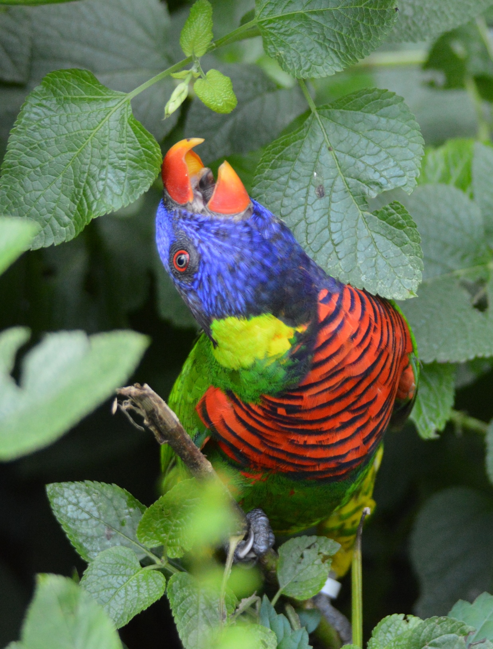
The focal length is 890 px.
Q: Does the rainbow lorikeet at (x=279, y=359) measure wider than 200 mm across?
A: no
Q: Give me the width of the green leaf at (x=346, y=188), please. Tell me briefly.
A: I'd put it at 65 mm.
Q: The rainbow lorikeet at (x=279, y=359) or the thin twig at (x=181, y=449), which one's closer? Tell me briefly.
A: The thin twig, it seems.
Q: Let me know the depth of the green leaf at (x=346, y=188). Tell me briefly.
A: 308 mm or so.
